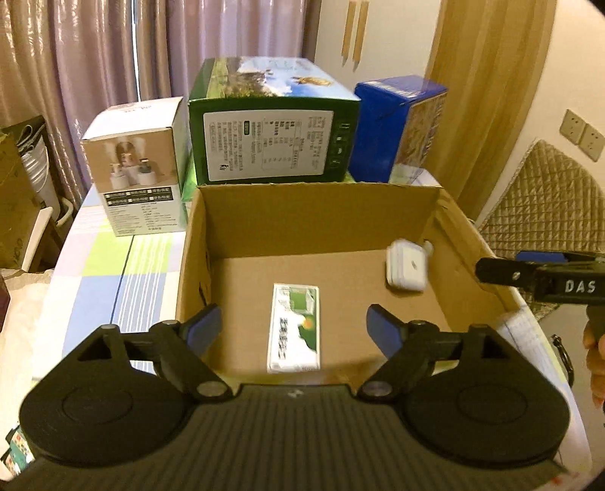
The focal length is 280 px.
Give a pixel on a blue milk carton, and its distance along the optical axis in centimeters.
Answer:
(397,128), 37.4 centimeters

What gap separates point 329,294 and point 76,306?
1.226 ft

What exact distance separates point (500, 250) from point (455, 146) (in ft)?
1.382

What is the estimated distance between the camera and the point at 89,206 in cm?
45.2

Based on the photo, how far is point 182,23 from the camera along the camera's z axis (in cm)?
87.5

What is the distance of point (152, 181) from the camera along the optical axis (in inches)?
14.05

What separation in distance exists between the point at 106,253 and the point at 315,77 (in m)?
0.426

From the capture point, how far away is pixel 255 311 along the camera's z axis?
0.355m

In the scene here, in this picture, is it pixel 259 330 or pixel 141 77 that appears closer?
pixel 259 330

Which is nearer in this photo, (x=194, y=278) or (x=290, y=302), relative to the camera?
(x=194, y=278)

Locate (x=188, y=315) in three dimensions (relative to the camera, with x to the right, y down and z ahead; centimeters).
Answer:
(-8.8, 6.3, 21.6)

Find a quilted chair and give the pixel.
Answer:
(548, 200)

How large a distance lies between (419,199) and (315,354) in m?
0.253

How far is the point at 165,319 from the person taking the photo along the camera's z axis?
330 mm

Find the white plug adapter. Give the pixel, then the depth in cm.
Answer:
(405, 269), 37.3 cm

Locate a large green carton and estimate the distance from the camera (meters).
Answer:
(272,125), 0.311 meters

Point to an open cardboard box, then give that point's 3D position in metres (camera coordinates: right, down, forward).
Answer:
(321, 208), at (0.035, -0.041, 0.361)

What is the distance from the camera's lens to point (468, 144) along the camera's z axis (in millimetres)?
693

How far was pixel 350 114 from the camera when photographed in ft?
1.050

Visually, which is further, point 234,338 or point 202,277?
point 234,338

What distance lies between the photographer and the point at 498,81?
546 millimetres

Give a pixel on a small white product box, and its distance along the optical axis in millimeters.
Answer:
[136, 162], 328 millimeters

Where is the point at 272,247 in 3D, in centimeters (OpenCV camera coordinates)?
(-3.2, 1.0, 40.3)
